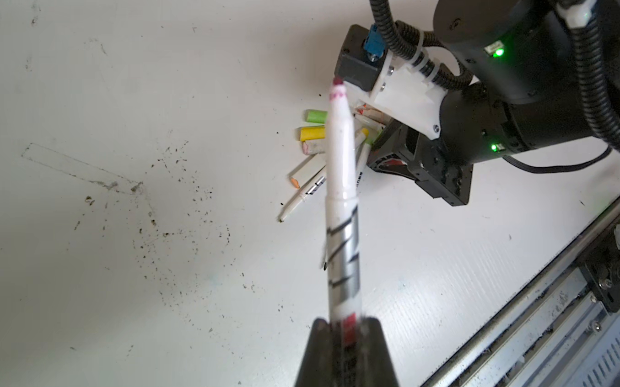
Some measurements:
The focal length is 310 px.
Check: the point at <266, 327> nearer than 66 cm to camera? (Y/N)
Y
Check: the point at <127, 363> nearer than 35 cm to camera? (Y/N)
Y
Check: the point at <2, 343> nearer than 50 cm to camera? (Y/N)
Y
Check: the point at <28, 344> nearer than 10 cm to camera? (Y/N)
N
